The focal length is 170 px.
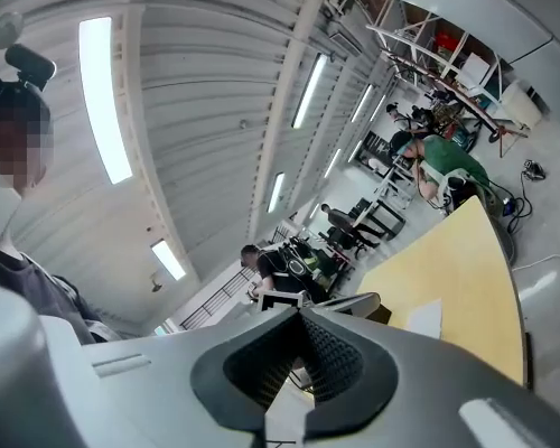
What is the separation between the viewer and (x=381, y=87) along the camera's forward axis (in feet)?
12.360

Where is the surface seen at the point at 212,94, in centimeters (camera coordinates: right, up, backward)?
(-79.7, 144.2, -159.3)

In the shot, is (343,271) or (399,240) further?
(343,271)

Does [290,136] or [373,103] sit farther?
[373,103]

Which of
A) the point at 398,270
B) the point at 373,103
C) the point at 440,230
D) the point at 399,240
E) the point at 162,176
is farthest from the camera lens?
the point at 373,103

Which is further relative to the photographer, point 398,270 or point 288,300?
point 398,270

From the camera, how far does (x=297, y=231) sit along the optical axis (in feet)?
14.916

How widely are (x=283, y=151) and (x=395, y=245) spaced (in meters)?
2.921

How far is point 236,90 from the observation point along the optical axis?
1764mm

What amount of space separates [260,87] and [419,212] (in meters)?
3.301

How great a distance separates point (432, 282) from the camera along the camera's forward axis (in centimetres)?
31.6

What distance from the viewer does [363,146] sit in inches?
177.47

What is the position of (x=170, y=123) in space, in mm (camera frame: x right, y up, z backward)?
(-1172, 1038, -1497)

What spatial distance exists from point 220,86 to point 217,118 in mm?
386

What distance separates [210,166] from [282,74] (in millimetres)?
1689

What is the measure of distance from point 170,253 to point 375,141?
18.650 ft

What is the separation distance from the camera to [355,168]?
4.503 m

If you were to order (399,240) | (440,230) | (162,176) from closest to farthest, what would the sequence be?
(440,230) → (162,176) → (399,240)

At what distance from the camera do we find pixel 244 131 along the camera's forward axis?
237.1cm

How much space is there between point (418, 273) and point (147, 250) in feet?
10.173

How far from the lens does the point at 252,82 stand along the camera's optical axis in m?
1.813

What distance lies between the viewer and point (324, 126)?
12.556 ft

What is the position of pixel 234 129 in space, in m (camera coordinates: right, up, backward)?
(-0.664, 1.330, -2.203)
